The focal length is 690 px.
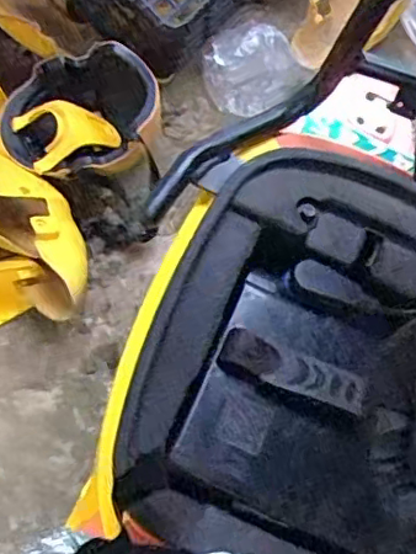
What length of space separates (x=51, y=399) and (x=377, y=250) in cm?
73.8

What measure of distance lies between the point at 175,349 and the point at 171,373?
1.7cm

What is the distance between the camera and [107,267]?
1.190 metres

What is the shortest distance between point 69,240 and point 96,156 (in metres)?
0.145

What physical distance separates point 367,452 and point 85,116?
882 millimetres

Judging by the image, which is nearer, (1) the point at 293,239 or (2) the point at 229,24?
(1) the point at 293,239

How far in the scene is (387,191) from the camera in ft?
1.720

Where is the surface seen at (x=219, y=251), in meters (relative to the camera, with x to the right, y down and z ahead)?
(0.009, -0.019, 0.503)

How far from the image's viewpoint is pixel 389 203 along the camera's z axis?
20.60 inches

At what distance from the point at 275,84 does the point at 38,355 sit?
2.165ft

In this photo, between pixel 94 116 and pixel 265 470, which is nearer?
pixel 265 470

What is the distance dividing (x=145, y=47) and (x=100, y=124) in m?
0.158

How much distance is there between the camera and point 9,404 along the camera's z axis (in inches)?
43.99

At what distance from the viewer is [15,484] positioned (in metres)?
1.078

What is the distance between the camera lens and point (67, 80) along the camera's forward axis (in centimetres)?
116.5

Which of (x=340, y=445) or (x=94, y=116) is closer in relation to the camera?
(x=340, y=445)

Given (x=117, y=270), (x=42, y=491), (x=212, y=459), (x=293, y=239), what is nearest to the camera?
(x=212, y=459)

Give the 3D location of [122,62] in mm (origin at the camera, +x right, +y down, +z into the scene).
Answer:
(-149, -375, 1184)

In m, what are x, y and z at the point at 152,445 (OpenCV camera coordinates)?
(-0.038, 0.114, 0.476)

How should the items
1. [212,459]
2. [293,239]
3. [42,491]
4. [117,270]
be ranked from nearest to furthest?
[212,459] → [293,239] → [42,491] → [117,270]

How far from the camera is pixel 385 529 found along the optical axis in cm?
46.0

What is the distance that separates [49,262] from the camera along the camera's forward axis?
1067 millimetres

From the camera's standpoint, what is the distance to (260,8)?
1341mm
